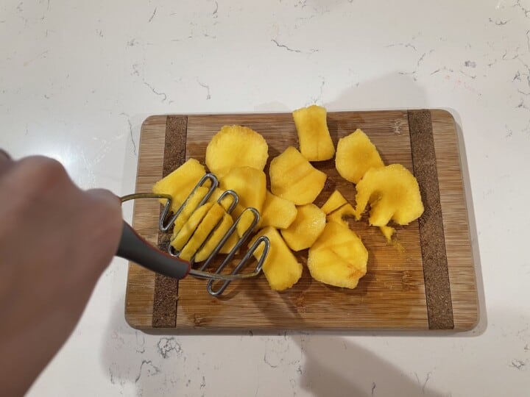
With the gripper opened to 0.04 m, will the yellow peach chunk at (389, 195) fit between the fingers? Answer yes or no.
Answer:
No.
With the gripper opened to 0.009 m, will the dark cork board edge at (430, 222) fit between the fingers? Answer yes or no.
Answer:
No.
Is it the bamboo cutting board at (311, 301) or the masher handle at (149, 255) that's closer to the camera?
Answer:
masher handle
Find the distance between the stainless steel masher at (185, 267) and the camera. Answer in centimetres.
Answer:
57.2
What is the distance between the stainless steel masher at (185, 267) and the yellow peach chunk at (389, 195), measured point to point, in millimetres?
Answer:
212
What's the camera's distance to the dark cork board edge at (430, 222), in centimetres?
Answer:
66.6
